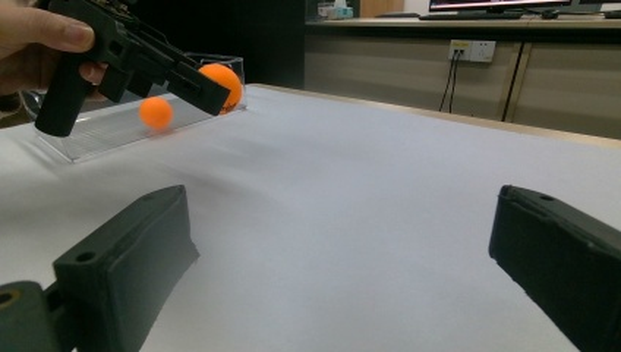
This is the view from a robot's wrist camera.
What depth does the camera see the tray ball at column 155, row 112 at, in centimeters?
38.8 centimeters
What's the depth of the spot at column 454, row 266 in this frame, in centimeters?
19.4 centimeters
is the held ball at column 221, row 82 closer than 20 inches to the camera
yes
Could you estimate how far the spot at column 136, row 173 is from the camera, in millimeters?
321 millimeters
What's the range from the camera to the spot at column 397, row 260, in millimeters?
200 millimeters
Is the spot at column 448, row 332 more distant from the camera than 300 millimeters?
no
